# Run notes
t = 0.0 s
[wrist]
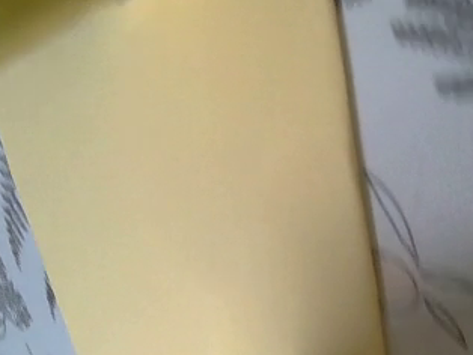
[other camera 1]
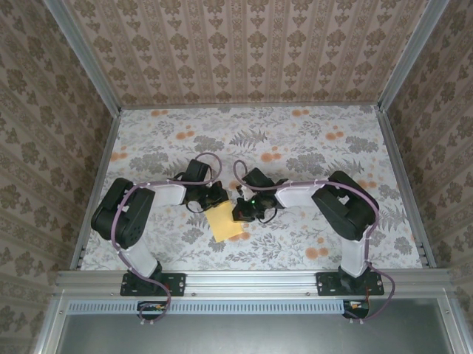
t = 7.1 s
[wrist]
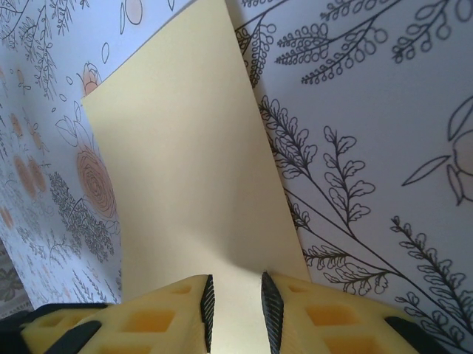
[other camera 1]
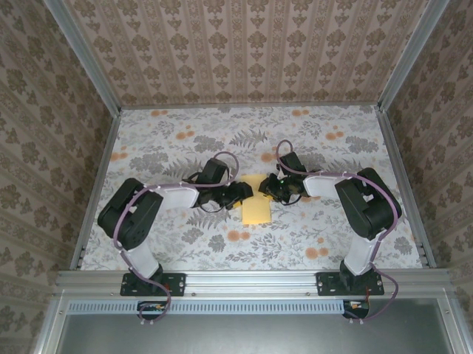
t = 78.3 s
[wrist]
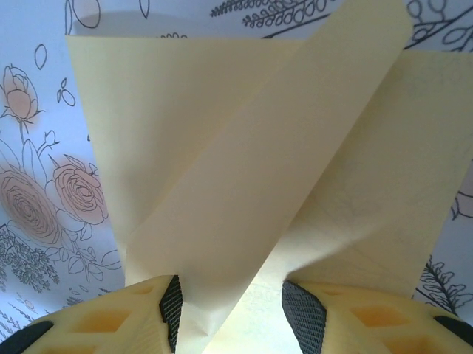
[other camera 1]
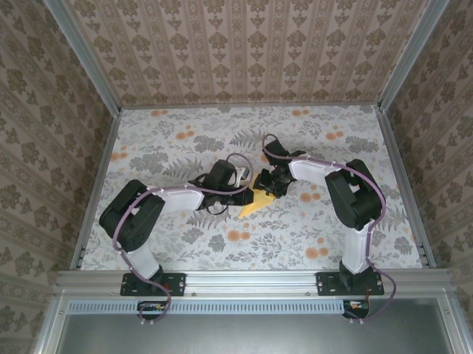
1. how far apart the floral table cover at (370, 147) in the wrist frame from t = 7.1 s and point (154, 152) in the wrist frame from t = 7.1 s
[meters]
0.077
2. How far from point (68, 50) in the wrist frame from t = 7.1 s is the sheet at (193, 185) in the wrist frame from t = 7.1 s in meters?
0.088
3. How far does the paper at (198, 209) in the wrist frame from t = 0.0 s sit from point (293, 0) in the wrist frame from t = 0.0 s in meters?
0.039
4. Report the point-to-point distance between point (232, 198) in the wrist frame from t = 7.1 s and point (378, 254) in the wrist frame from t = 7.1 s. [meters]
0.043
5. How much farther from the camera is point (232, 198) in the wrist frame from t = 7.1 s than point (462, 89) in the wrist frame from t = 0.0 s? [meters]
0.032
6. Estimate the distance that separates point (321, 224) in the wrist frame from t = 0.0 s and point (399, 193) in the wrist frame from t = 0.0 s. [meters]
0.014
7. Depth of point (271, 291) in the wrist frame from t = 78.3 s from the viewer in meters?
0.092
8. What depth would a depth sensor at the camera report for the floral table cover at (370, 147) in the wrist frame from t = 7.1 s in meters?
0.059
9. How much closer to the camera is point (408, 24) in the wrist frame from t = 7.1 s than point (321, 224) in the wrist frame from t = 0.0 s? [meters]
0.028
